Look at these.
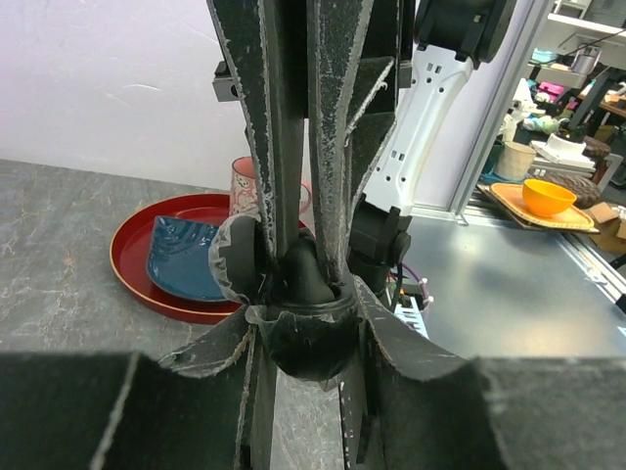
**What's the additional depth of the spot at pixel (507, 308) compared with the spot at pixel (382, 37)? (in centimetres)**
Approx. 47.6 centimetres.

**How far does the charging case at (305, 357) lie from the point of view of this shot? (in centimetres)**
Approx. 9.0 centimetres.

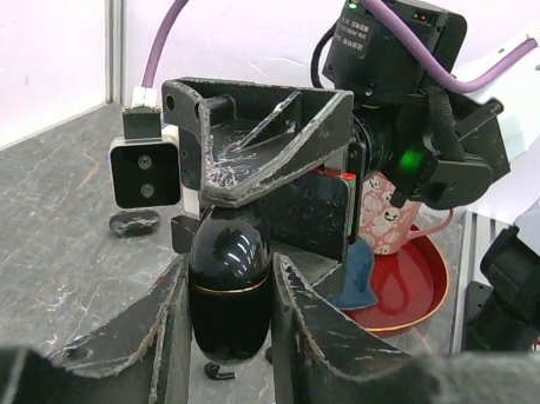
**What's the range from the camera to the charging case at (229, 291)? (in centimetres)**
Approx. 12.3 centimetres.

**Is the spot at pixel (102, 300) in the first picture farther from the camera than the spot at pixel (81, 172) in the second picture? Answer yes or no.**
No.

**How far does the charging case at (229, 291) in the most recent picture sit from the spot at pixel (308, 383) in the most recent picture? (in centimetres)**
Approx. 5.7 centimetres.

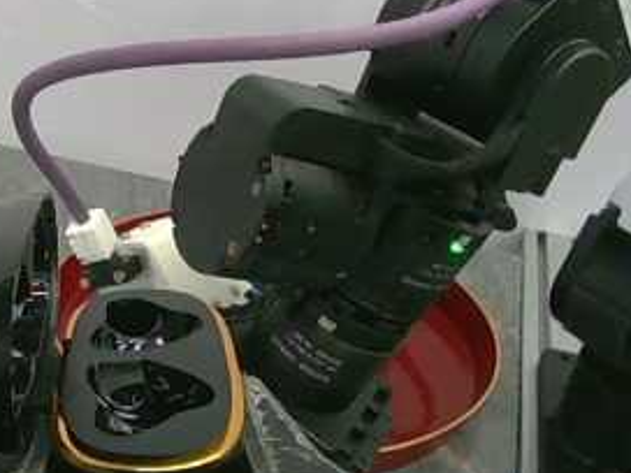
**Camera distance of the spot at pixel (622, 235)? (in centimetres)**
Approx. 49.6 centimetres.

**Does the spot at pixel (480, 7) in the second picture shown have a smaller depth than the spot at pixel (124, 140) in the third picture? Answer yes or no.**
Yes.

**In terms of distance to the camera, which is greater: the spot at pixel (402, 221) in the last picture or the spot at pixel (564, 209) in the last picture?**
The spot at pixel (564, 209) in the last picture.

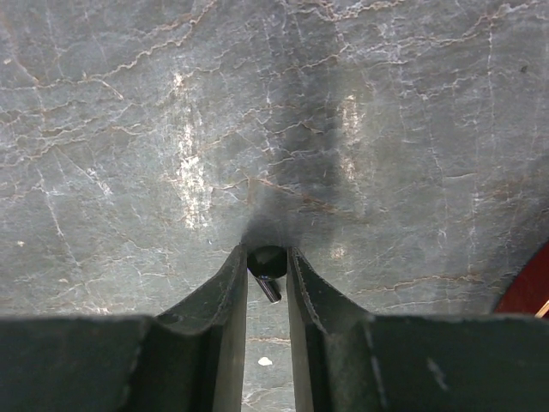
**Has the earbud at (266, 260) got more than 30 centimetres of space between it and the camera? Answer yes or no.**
No.

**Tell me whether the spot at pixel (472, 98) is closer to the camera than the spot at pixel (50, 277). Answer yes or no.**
Yes.

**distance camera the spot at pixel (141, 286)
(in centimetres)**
Approx. 16.5 centimetres.

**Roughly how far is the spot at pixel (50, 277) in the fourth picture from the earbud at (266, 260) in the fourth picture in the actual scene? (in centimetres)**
Approx. 11.3 centimetres.

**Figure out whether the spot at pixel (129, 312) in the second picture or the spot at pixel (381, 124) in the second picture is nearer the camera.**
The spot at pixel (129, 312) in the second picture.

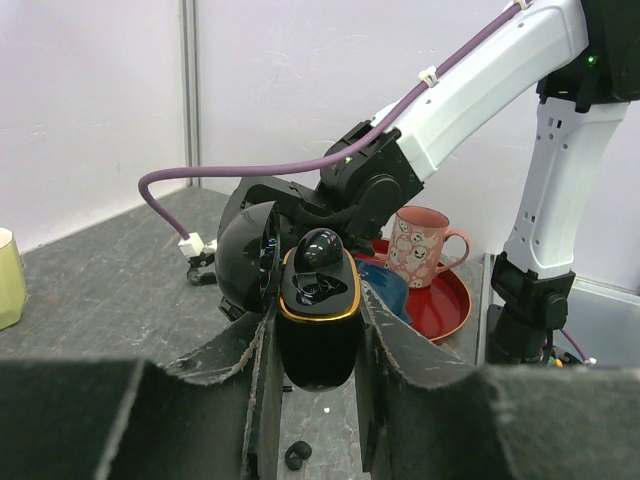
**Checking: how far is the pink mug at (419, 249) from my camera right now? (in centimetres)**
Approx. 61.8 centimetres.

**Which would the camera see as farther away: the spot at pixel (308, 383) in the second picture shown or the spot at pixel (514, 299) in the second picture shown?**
The spot at pixel (514, 299) in the second picture shown.

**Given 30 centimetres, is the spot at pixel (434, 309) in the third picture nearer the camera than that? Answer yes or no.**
No.

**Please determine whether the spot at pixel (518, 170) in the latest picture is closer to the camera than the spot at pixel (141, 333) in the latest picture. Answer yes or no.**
No.

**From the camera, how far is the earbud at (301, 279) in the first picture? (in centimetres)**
Approx. 9.7 centimetres.

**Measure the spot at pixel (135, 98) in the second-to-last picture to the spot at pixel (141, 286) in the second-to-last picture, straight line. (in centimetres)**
Approx. 9.0 centimetres.

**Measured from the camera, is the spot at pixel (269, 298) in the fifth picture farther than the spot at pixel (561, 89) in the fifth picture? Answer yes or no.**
No.

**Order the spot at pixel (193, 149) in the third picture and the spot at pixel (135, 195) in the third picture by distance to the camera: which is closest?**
The spot at pixel (193, 149) in the third picture.

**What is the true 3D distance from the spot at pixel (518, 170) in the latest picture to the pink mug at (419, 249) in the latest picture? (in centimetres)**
Approx. 28.3 centimetres.

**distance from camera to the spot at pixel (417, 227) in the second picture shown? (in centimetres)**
Approx. 68.0 centimetres.

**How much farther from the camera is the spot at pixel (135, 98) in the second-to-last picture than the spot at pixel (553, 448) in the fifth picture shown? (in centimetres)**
9.9 centimetres.

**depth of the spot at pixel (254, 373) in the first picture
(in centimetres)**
Approx. 7.8 centimetres.

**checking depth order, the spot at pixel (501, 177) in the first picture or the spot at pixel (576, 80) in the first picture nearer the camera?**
The spot at pixel (576, 80) in the first picture.

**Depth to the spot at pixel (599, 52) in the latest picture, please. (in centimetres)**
Approx. 31.4 centimetres.

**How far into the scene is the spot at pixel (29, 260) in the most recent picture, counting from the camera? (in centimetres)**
Approx. 61.1 centimetres.

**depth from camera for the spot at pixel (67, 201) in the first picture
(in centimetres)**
Approx. 63.8 centimetres.

